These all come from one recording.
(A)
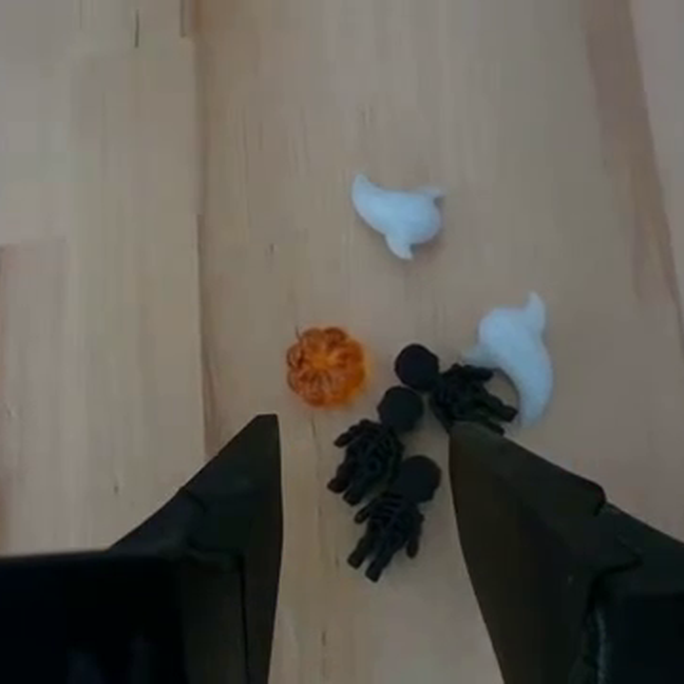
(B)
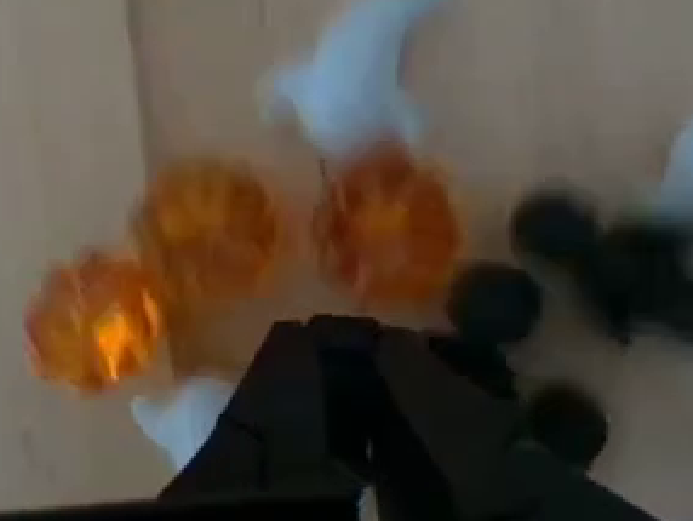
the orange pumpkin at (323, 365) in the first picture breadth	2 cm.
